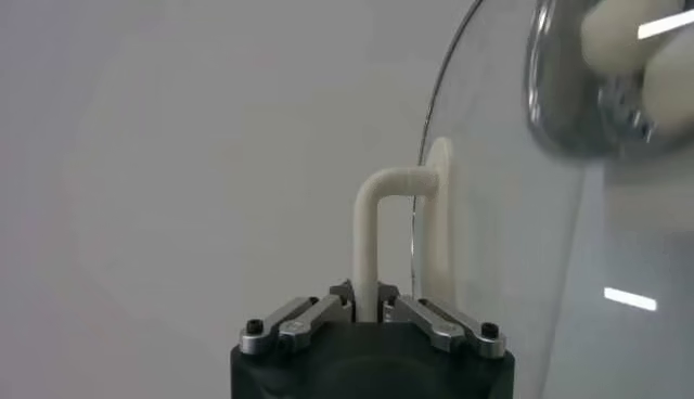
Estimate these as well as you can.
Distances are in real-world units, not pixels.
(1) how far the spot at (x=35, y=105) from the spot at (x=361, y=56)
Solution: 22.3 inches
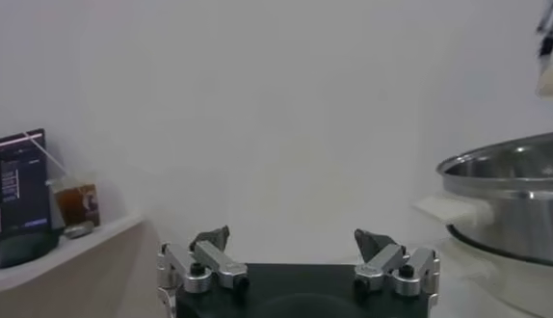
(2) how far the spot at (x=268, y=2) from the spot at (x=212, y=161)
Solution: 15.2 inches
